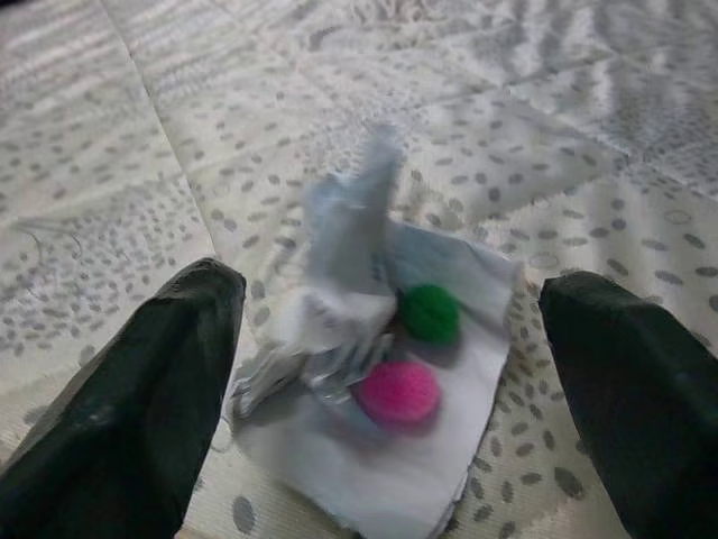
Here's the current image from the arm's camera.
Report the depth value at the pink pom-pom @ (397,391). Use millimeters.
123 millimeters
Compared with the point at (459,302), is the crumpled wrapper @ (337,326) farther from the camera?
no
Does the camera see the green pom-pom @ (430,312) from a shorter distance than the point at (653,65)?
yes
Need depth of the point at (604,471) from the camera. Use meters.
0.078 meters
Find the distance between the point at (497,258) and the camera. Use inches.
6.1 inches
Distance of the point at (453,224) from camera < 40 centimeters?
yes
